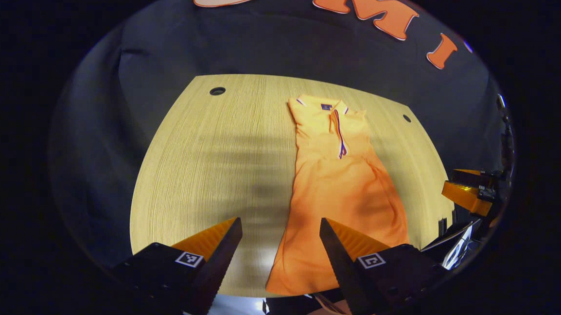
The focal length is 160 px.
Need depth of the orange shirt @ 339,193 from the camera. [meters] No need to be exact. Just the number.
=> 0.30
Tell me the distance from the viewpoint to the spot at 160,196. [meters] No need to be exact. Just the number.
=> 0.26
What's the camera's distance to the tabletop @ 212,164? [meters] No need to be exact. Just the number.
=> 0.32
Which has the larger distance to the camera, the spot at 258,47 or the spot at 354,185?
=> spot at 258,47
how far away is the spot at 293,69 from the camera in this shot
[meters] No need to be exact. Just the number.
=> 0.52
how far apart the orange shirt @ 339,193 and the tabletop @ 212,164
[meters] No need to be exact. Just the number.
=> 0.28
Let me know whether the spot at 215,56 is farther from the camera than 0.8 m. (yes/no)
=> no
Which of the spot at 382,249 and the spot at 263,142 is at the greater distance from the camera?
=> spot at 263,142
